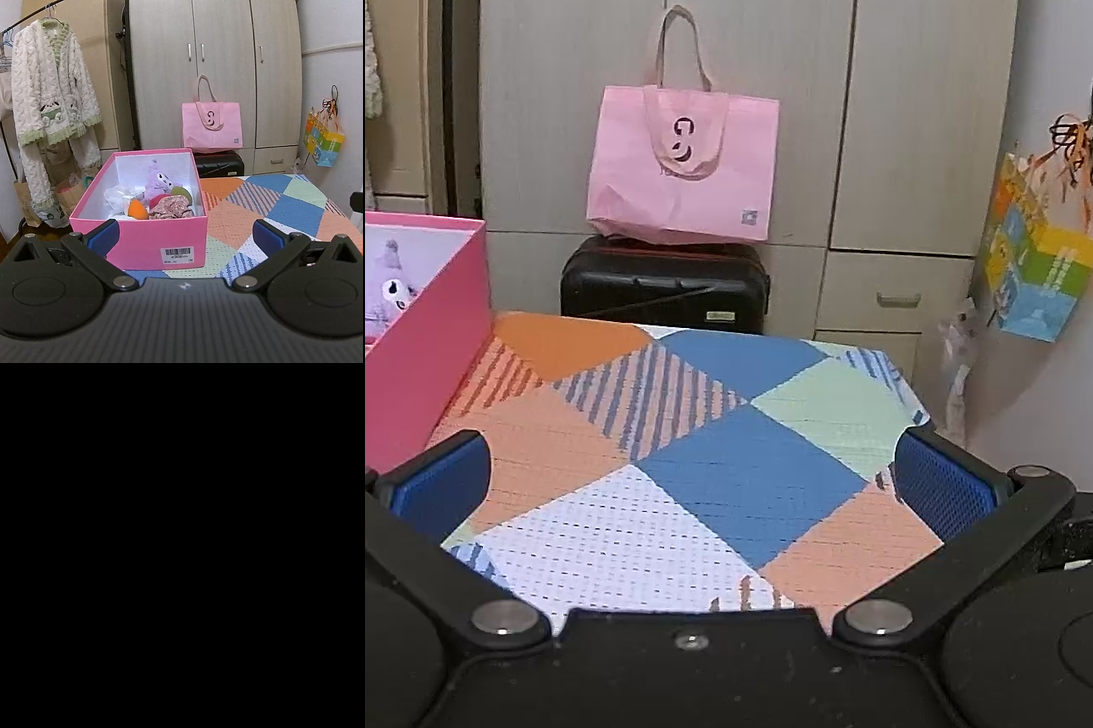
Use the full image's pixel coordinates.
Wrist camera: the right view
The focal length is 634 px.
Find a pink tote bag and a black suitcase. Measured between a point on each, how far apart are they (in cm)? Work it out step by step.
Pink tote bag: pixel (684, 171), depth ≈ 105.0 cm
Black suitcase: pixel (663, 285), depth ≈ 103.0 cm
Difference in the image plane ≈ 19.5 cm
Depth difference = 105.0 - 103.0 = 2.0 cm
Straight-line distance = sqrt(difference in the image plane^2 + depth difference^2) = sqrt(19.5^2 + 2.0^2) = 19.6 cm
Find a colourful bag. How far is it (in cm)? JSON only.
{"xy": [1041, 256], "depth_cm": 80.3}
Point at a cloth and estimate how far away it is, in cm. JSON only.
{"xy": [701, 452], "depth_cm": 43.2}
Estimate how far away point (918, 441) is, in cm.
11.9
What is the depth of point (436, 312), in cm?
42.1
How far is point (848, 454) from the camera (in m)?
0.439
